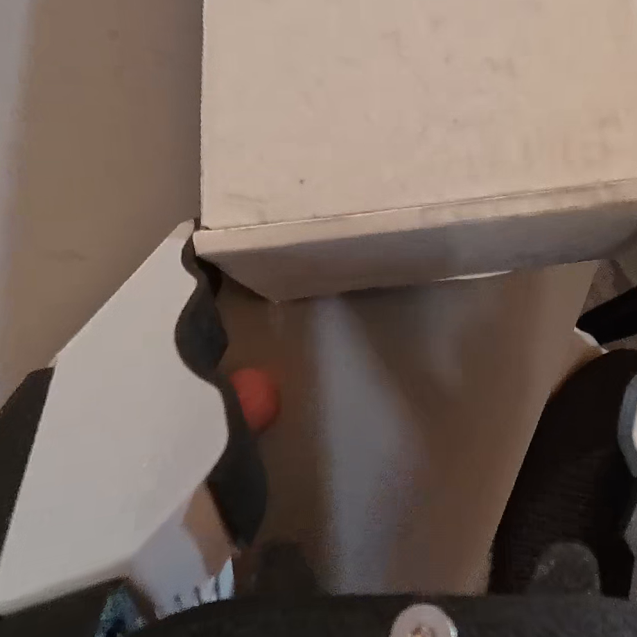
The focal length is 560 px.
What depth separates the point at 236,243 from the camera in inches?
4.67

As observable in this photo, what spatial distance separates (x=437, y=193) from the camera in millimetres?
110

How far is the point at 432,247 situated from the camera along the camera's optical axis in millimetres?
123

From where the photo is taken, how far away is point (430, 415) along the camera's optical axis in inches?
7.71

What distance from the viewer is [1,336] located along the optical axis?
13.6 cm

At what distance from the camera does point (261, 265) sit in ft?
0.427

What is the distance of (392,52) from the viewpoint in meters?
0.118

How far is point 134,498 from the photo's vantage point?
0.245ft

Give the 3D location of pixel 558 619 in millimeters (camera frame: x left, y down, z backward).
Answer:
(-23, 28, -51)

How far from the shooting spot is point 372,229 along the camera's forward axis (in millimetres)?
113
